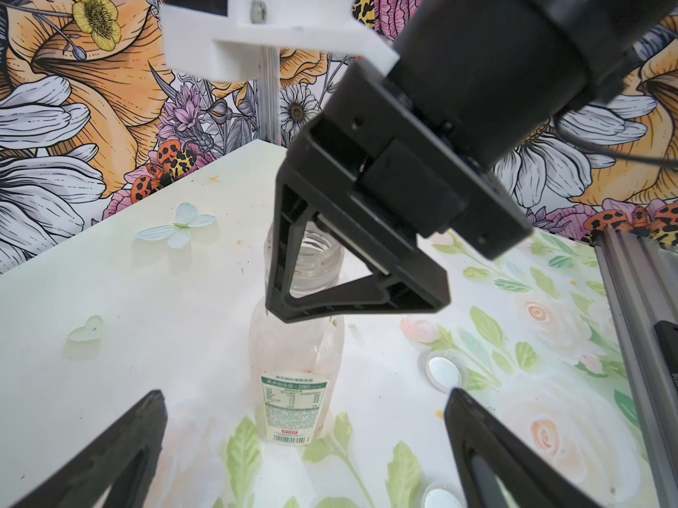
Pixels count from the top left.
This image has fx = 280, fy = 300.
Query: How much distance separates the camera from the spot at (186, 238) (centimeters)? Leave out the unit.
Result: 42.1
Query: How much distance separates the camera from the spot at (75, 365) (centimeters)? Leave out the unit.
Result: 27.1
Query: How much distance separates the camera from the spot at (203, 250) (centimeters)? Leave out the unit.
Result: 40.8
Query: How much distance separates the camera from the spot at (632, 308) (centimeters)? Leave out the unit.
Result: 42.8
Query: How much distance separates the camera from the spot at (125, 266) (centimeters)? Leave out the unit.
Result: 36.8
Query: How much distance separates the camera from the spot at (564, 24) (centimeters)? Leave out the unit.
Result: 7.5
